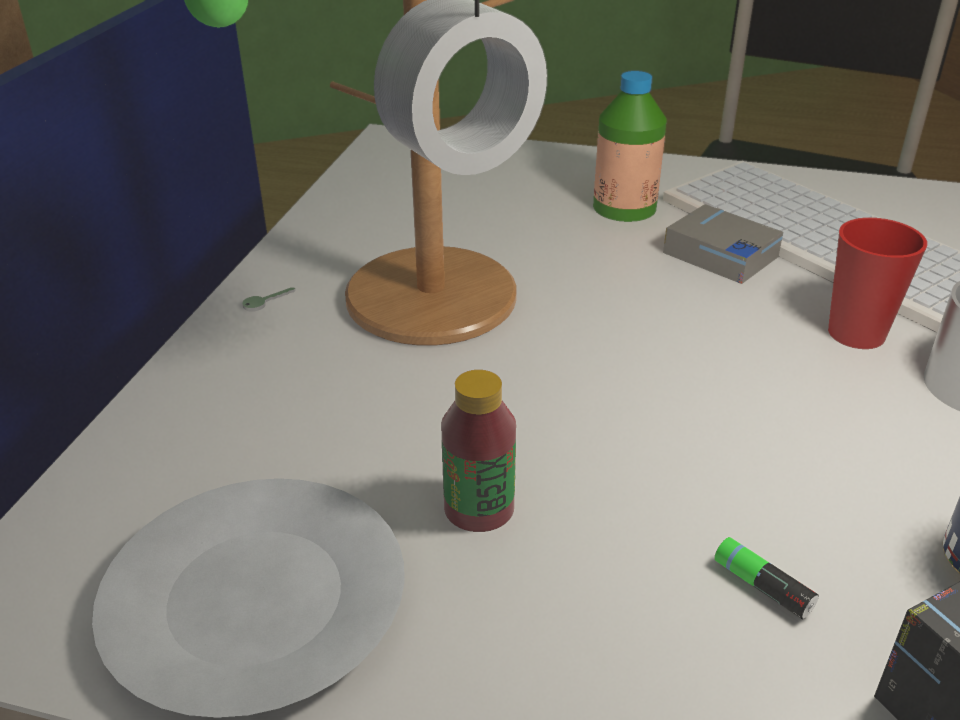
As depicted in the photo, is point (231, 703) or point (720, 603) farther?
point (720, 603)

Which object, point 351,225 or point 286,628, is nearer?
point 286,628

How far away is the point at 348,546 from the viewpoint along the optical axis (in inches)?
24.73

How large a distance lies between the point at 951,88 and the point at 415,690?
3777mm

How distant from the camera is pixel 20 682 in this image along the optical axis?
55.5 cm

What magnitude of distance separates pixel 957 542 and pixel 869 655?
0.10 m

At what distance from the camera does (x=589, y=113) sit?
3.52 meters

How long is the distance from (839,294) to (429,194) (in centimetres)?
35.6

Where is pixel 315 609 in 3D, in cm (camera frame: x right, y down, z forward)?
(-10.2, 15.4, 59.3)

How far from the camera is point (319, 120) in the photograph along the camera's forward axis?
334.2 centimetres

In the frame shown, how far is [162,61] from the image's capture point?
1.08 m

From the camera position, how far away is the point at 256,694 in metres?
0.53

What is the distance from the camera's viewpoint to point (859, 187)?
42.51 inches

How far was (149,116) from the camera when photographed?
1068mm

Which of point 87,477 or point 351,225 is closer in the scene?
point 87,477

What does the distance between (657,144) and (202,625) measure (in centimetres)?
64.7

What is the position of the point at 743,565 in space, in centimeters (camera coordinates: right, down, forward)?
(16.6, 13.0, 60.6)
